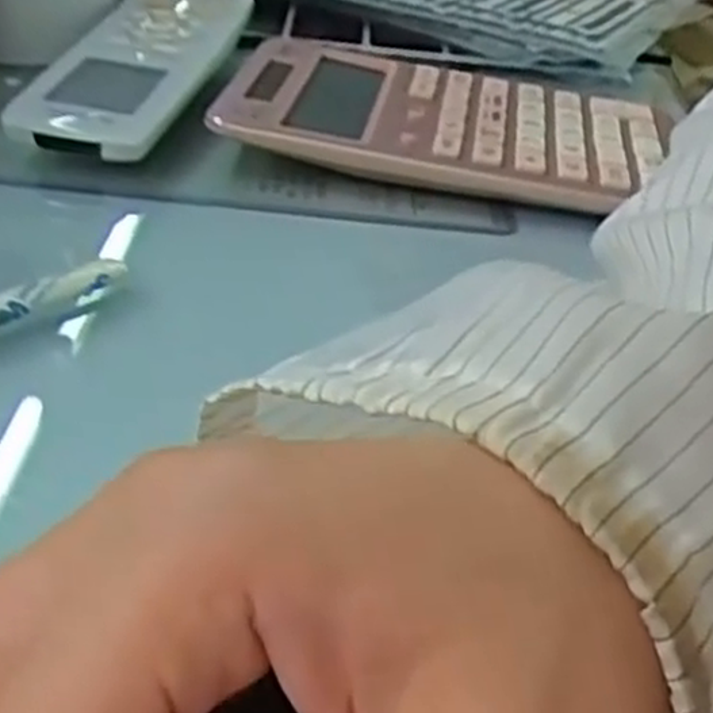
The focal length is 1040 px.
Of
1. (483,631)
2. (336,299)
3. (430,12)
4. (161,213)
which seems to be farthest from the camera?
(430,12)

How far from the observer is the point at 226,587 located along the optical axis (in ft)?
0.390

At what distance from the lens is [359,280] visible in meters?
0.388

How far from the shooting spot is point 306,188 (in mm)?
373

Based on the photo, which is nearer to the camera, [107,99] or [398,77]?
[107,99]

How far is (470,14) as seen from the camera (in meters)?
0.520

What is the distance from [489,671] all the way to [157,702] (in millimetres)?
39

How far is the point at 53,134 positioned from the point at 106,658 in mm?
277

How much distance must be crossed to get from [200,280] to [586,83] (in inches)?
8.68

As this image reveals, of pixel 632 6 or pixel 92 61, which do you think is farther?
pixel 632 6

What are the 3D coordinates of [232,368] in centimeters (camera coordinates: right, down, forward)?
(-5.1, 0.5, 42.5)

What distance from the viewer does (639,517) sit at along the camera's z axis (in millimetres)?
133

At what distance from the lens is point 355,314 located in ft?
1.326

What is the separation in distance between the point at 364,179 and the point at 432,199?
2.6 centimetres

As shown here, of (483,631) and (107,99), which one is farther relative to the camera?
(107,99)

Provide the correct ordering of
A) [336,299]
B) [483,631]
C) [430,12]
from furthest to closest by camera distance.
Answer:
1. [430,12]
2. [336,299]
3. [483,631]

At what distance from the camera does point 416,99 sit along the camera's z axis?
1.356 ft

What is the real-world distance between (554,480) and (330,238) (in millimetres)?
243

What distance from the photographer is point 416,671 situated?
12.2 cm

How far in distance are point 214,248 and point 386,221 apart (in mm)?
62

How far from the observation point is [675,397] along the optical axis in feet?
0.470

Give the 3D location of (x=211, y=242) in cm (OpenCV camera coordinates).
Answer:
(-5.1, -4.0, 37.0)

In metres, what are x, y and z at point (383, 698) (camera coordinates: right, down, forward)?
(0.003, 0.042, 0.125)
